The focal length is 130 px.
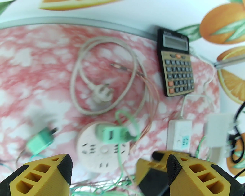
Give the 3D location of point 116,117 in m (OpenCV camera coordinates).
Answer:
(-0.004, 0.039, 0.264)

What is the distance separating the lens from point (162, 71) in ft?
1.027

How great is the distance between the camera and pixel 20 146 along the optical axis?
176mm

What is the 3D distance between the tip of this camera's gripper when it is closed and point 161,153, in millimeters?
133

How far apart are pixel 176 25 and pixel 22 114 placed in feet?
1.412

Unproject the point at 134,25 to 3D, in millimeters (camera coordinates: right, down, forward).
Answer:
(42, -202, 313)

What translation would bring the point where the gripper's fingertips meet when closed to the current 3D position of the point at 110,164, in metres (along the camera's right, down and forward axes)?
(-0.011, 0.078, 0.127)

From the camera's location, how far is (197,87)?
398mm

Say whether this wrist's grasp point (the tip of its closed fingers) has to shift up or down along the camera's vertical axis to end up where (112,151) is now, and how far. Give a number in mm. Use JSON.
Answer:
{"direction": "down", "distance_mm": 52}

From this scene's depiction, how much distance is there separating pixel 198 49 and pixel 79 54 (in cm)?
46.0

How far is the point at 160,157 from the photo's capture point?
0.191 metres

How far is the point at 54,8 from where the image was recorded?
205 millimetres

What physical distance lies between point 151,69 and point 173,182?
276 millimetres

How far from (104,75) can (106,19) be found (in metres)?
0.156

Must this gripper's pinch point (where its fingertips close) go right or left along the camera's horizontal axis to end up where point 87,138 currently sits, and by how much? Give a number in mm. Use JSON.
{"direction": "left", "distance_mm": 48}

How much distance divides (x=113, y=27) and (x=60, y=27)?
134 millimetres

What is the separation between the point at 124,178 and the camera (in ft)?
0.847

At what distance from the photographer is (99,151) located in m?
0.213

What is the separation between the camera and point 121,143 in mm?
232

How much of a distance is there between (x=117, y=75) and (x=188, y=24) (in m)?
0.257

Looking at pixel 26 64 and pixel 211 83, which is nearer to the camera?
pixel 26 64

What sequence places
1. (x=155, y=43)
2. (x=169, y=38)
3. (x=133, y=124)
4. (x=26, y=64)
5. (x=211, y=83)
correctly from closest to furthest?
(x=26, y=64), (x=133, y=124), (x=169, y=38), (x=155, y=43), (x=211, y=83)

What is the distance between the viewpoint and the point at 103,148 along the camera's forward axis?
21.7cm

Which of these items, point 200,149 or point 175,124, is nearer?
point 175,124

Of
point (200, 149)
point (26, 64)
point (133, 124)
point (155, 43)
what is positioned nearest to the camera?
point (26, 64)

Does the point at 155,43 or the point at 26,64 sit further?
the point at 155,43

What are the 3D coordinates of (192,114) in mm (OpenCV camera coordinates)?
(246, 53, 375)
